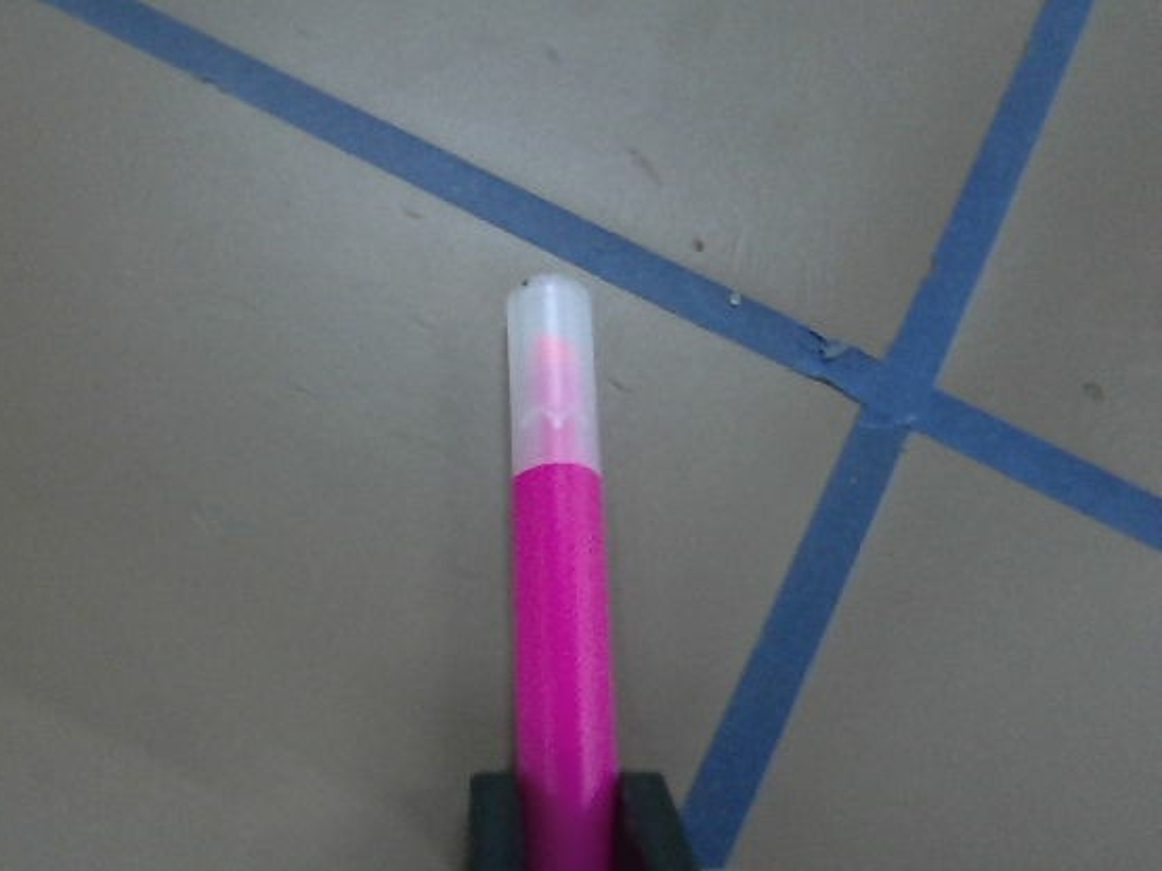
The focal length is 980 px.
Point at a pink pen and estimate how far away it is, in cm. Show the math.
Pixel: (563, 639)
Edges: (517, 635), (609, 631)
Size in pixels = √((609 - 517)² + (635 - 631)²) = 92 px
Real size ≈ 1.5 cm
Depth = focal length · real size / size in pixels = 980 · 1.5 / 92 = 16.0 cm
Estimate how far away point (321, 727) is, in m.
0.161
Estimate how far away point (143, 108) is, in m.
0.198
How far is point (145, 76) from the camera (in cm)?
20.0
